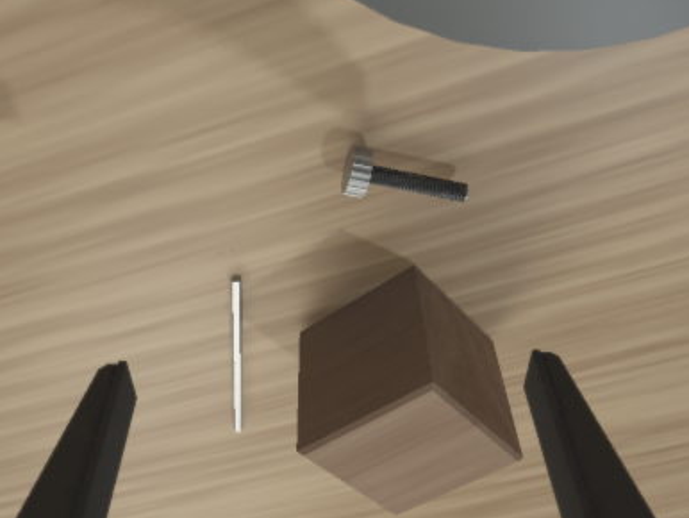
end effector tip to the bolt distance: 52 mm.
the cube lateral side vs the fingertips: Right.
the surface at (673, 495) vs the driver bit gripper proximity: The driver bit.
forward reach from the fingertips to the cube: 22 mm.
